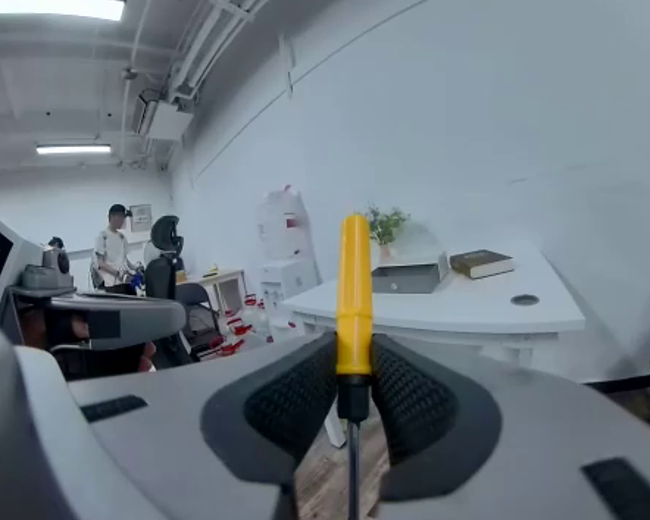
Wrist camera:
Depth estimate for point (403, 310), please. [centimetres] About 57.2 centimetres
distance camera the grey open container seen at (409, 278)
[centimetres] About 66.6 centimetres
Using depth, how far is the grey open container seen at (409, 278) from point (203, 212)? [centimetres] About 330.5 centimetres
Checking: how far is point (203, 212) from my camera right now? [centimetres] About 312.3 centimetres
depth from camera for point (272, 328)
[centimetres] About 161.9 centimetres
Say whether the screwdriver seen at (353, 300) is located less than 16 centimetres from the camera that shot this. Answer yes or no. Yes
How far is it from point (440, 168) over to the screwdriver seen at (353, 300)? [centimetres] About 102.7 centimetres
